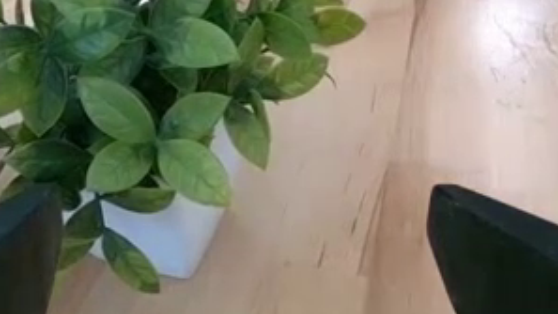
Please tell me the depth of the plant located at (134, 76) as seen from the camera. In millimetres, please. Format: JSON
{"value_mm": 179}
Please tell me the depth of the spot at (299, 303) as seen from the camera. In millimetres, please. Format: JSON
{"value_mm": 252}
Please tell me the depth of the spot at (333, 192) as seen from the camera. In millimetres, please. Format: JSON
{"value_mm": 299}
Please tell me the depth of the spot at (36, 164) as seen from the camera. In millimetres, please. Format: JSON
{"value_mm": 192}
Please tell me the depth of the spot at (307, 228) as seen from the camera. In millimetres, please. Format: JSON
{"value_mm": 282}
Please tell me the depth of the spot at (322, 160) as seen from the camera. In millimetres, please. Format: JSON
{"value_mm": 316}
